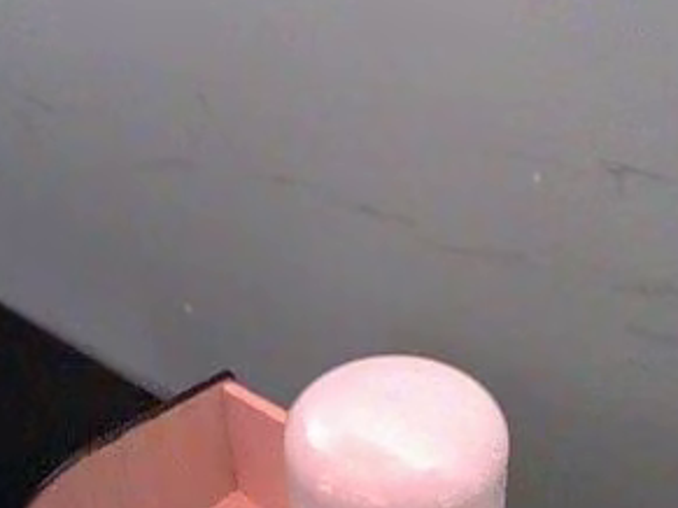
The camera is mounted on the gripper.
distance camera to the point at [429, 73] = 35.5 cm
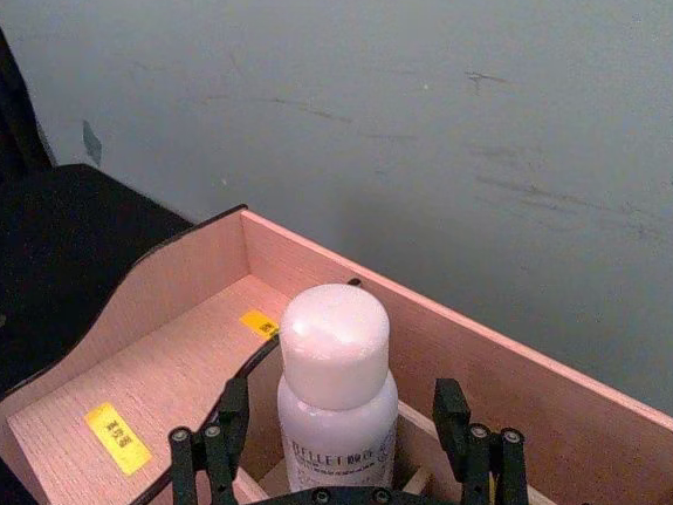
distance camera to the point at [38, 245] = 54.4 cm
